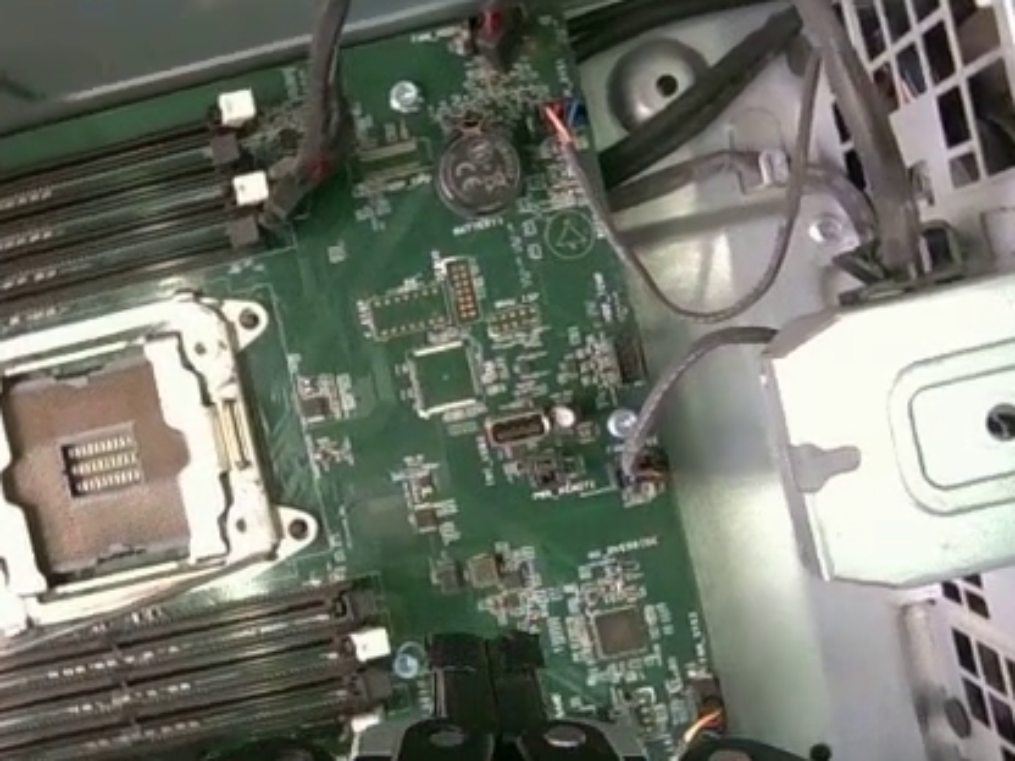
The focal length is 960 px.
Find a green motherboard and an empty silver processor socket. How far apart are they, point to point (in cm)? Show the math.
Green motherboard: pixel (496, 389), depth ≈ 25.0 cm
Empty silver processor socket: pixel (103, 462), depth ≈ 25.4 cm
Gap in the image plane ≈ 10.5 cm
Depth gap = 25.4 − 25.0 = 0.4 cm
Total distance = √(gap in the image plane² + depth gap²) = √(10.5² + 0.4²) = 10.5 cm
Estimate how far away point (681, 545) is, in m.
0.25
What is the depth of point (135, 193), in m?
0.25
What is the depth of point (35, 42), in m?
0.21
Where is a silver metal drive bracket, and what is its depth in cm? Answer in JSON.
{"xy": [984, 423], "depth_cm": 16.4}
